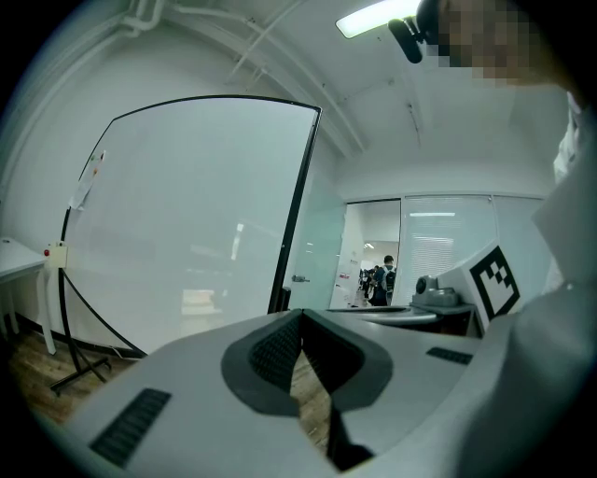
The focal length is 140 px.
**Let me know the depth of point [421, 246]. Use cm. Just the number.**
134.0

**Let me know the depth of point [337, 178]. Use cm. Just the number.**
223.6

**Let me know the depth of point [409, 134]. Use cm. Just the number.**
156.3

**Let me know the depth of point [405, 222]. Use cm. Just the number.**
149.4

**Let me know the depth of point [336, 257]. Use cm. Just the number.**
193.0

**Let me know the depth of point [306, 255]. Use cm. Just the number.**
156.1

